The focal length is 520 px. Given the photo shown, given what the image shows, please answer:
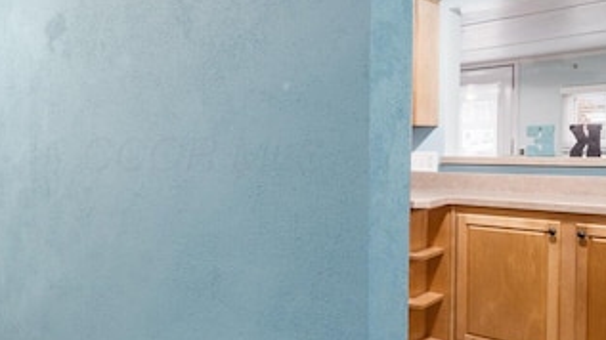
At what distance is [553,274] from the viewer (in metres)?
2.83

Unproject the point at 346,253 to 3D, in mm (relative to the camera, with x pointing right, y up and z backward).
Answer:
(69, -144, -953)

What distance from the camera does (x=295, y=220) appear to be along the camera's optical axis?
1.01 metres

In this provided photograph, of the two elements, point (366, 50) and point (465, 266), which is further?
point (465, 266)

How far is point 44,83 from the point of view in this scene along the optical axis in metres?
1.59

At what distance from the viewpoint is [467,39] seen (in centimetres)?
617

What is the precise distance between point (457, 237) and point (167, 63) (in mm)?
2262

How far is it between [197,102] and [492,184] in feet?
9.15

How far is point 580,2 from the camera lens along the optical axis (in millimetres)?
4639

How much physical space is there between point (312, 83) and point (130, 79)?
58cm

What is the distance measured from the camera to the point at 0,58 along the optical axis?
1.79m

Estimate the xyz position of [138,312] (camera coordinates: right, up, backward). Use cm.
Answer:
(-43, -37, -132)

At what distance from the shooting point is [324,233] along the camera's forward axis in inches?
38.6

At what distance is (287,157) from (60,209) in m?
0.91

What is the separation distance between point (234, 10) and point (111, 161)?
1.86 feet

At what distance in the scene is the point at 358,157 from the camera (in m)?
0.94

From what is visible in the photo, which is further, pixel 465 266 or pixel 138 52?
pixel 465 266

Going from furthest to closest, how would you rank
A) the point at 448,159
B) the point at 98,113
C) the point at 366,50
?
the point at 448,159
the point at 98,113
the point at 366,50

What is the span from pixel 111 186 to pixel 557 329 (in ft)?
7.74

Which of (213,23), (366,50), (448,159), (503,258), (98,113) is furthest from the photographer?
(448,159)

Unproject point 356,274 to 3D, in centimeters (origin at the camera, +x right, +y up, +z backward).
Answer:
(8, -18, -95)

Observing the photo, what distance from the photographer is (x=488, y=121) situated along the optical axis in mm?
8391
